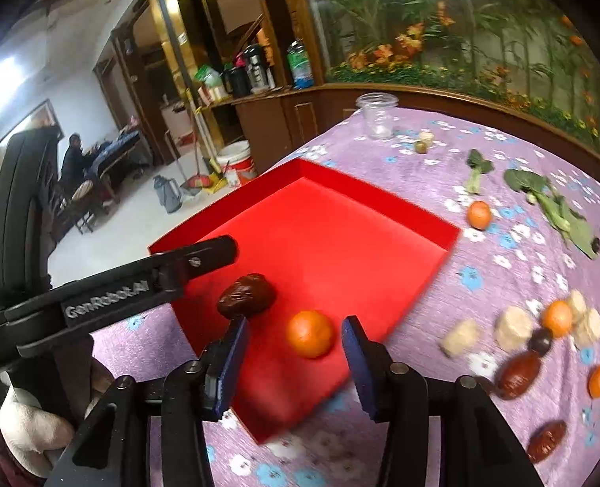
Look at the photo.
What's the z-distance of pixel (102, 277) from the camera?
about 64 millimeters

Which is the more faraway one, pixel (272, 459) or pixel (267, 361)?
pixel (267, 361)

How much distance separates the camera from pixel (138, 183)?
about 2944 millimeters

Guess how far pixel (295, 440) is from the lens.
about 123 millimeters

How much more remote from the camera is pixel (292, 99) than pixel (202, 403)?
about 1221 millimeters

